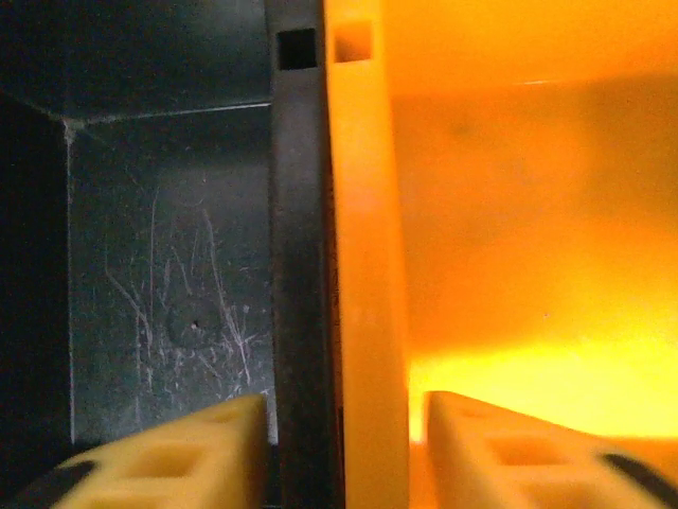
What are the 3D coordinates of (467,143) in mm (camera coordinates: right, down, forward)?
(43, -38, 140)

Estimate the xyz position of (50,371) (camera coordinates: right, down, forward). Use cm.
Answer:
(-10.2, 4.1, 14.3)

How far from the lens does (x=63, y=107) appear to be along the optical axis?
0.144 meters

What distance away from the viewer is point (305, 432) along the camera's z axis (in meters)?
0.067

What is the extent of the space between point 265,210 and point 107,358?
0.263ft

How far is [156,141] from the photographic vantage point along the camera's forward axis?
153 millimetres

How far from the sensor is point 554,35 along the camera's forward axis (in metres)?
0.109

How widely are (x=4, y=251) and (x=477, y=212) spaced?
15.2cm

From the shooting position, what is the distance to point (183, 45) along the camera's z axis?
0.359ft

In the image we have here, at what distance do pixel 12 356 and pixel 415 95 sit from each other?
0.512 feet

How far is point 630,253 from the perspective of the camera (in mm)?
133

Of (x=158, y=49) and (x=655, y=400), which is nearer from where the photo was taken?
(x=158, y=49)

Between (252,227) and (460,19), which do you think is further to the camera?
(252,227)

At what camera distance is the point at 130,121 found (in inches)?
6.06

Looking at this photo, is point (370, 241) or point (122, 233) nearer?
point (370, 241)

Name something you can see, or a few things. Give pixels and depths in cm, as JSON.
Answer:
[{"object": "black bin", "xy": [159, 265], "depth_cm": 15.0}, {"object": "yellow-orange bin", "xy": [509, 211], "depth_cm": 13.8}]

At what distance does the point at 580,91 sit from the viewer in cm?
13.6

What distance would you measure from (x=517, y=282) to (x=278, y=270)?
9.7 cm
